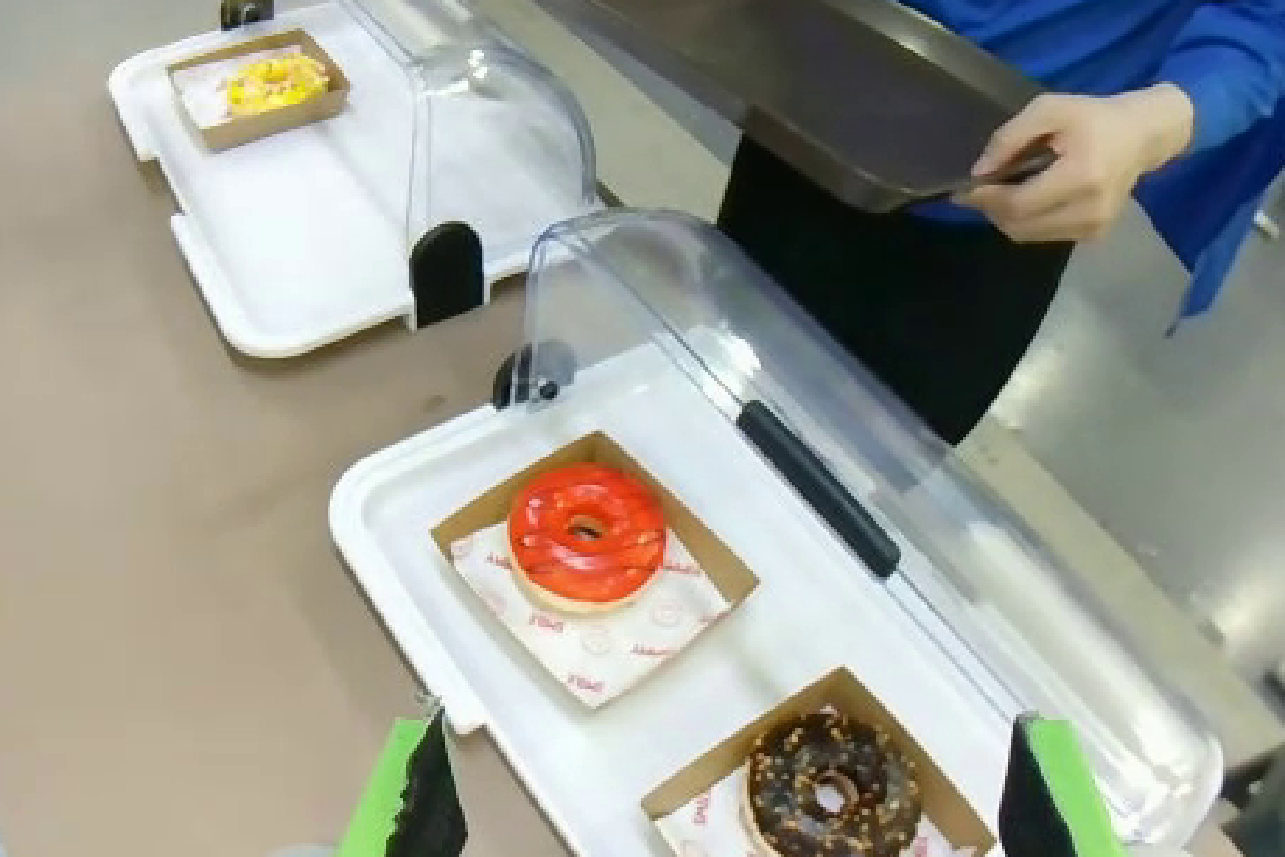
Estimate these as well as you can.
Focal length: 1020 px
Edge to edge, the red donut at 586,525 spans 8.7 centimetres.
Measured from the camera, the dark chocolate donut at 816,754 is 50.7 centimetres away.
